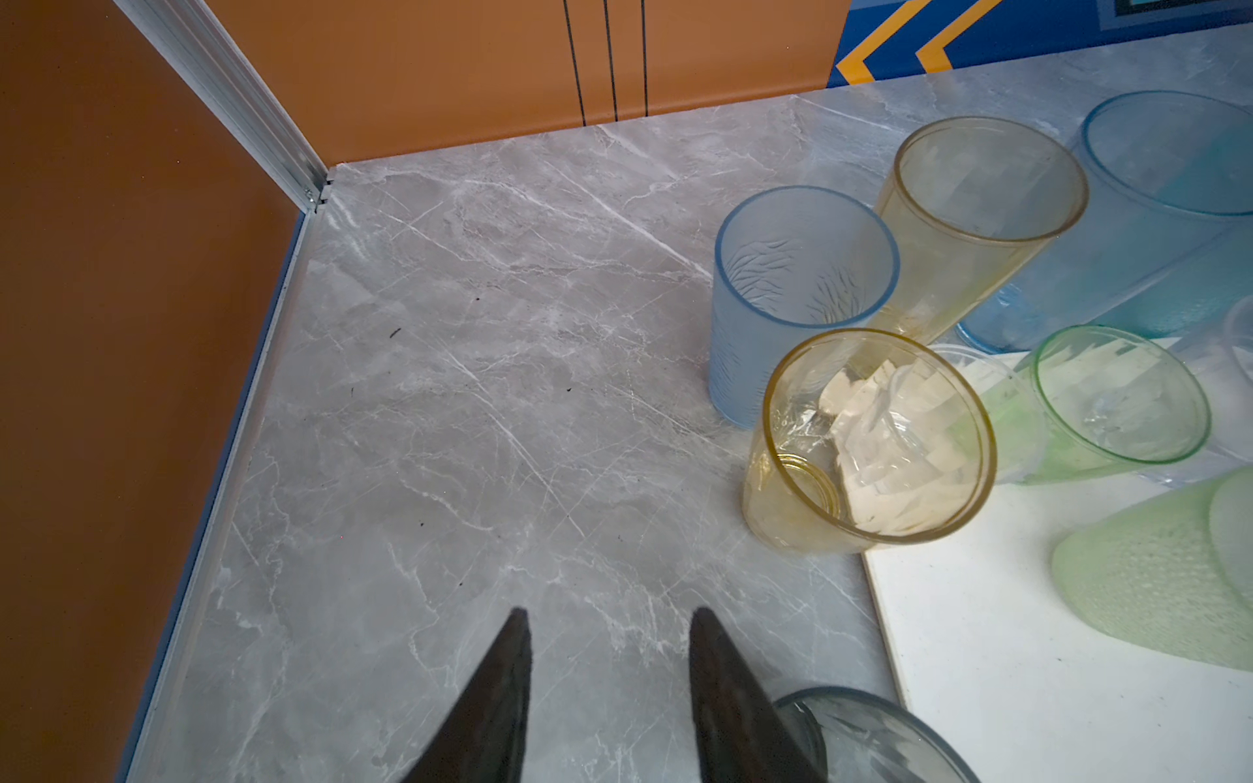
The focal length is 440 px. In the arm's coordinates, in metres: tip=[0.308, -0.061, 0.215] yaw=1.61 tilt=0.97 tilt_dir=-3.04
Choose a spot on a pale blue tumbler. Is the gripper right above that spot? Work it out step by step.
Pale blue tumbler: pixel (806, 259)
Where the gripper would land: (639, 639)
Offset right in the picture: about 0.110 m
Offset up in the picture: about 0.182 m
Picture right, in the arm's axes = (cos(yaw), sin(yaw)) = (cos(1.61), sin(1.61)) = (-0.039, 0.999)
Picture up, in the arm's axes = (-sin(yaw), cos(yaw)) = (-0.999, -0.039)
Move = offset right * picture right + offset up * picture up = 0.110 * (-0.039, 0.999) + 0.182 * (-0.999, -0.039) = (-0.186, 0.103) m
New position = tip + move = (0.308, -0.061) + (-0.186, 0.103) = (0.122, 0.042) m
Distance to move = sqrt((-0.186)^2 + 0.103^2) = 0.213 m
Lined up (within 0.02 m)? 0.213 >= 0.02, so no
